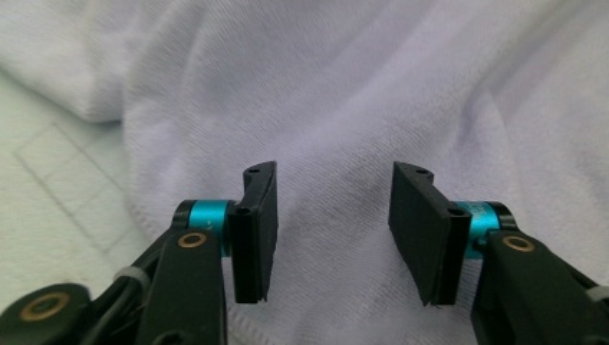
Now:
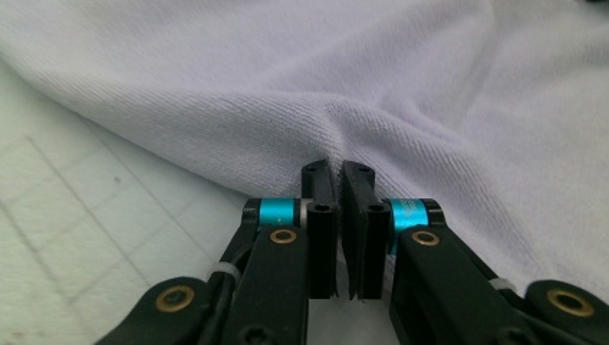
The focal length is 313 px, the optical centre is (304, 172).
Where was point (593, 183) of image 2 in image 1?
[586, 107]
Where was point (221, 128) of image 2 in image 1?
[218, 93]
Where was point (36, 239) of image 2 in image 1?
[70, 205]
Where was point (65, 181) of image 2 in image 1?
[88, 156]
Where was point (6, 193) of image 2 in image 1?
[41, 171]
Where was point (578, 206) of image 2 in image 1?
[568, 130]
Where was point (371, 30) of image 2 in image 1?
out of view
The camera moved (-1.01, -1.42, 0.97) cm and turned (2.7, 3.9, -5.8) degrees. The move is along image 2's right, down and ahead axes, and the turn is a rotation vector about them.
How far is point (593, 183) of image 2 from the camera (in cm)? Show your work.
In image 1: (586, 107)
Lens distortion: small
With the camera's turn undone = (586, 107) rotated by (-2.7, -3.9, 5.8) degrees = (552, 151)
Parallax in x = 552 − 593 = -41 px
Pixels from centre = 552 − 304 = 248 px
Depth = (focal length × move right − pixels from centre × move ahead) / parallax = (313 × (-1.01) − 248 × 0.97) / (-41) = (-316.13 − 240.56) / (-41) = -556.69 / (-41) = 13.6 cm
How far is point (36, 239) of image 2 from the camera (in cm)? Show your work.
In image 1: (70, 205)
Lens distortion: small
With the camera's turn undone = (70, 205) rotated by (-2.7, -3.9, 5.8) degrees = (31, 196)
Parallax in y = 196 − 239 = -43 px
Pixels from centre = 196 − 172 = 24 px
Depth = (focal length × move down − pixels from centre × move ahead) / parallax = (313 × (-1.42) − 24 × 0.97) / (-43) = (-444.46 − 23.28) / (-43) = -467.74 / (-43) = 10.9 cm
